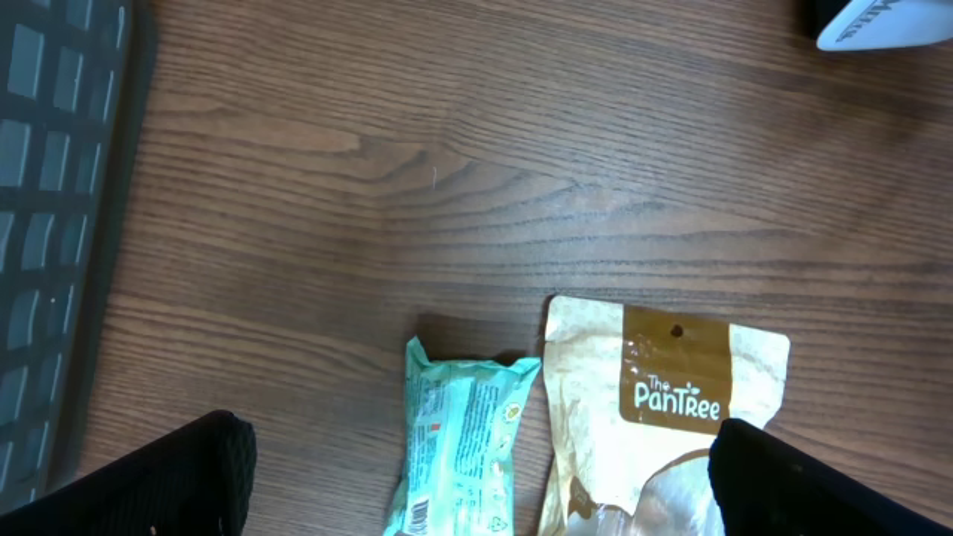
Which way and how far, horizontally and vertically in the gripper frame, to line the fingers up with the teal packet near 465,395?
The alignment correction needed for the teal packet near 465,395 in the gripper's frame is 7 mm to the left and 108 mm down.
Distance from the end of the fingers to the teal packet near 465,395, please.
The teal packet near 465,395 is 175 mm away.
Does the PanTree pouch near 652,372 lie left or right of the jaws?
Should be right.
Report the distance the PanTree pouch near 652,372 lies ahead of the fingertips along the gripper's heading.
Roughly 150 mm ahead of the tips.
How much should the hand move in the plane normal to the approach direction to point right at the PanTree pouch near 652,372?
Go 100 mm to the right and 101 mm down.
